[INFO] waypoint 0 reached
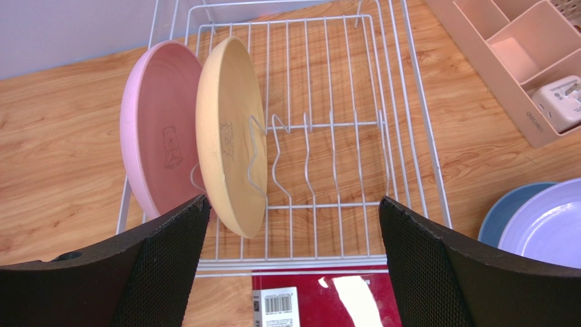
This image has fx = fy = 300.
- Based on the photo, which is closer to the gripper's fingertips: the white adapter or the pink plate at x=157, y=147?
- The pink plate
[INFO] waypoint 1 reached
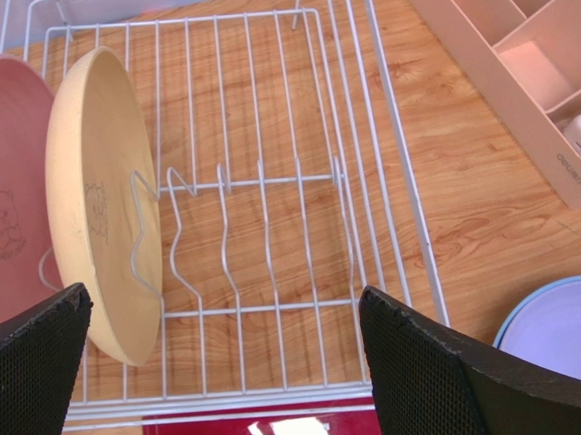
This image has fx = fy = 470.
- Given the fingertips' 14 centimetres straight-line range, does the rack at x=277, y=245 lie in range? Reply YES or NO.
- NO
